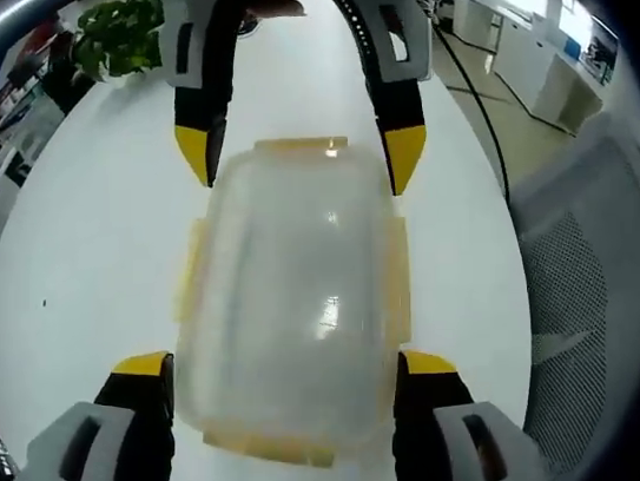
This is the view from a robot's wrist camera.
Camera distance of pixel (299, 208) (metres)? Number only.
0.212
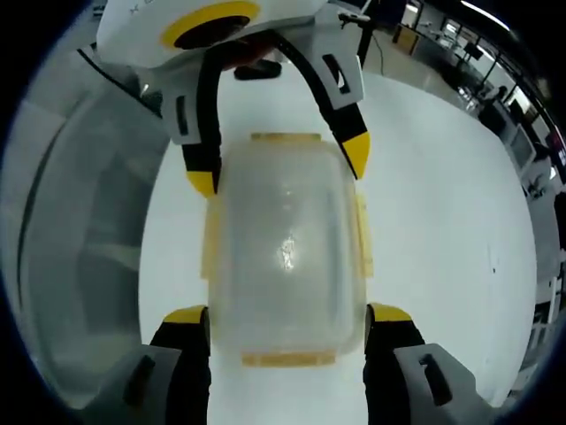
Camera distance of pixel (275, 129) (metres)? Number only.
0.249
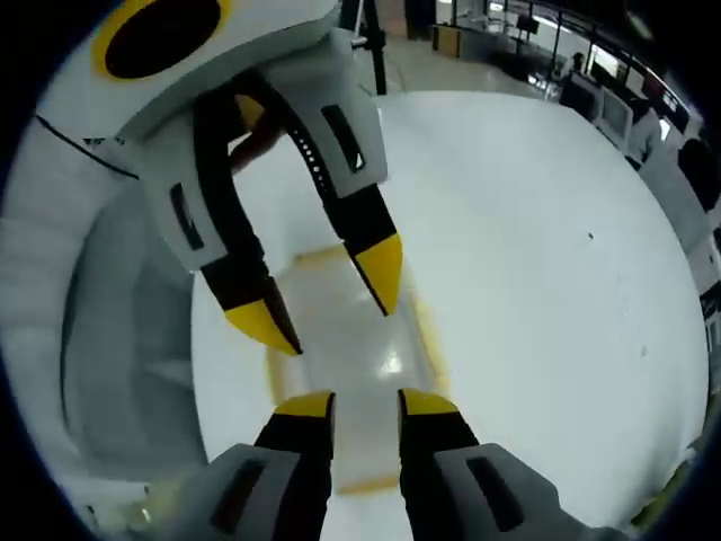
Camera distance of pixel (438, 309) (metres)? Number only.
0.229
